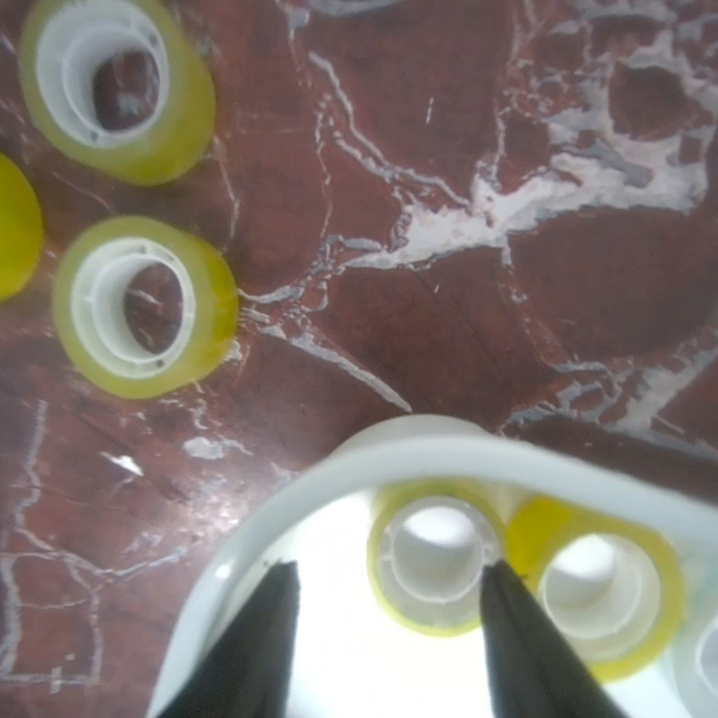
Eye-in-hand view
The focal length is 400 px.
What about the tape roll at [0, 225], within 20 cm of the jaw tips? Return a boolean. True
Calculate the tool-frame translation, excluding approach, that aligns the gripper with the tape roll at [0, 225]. 11.2 cm left, then 6.7 cm up
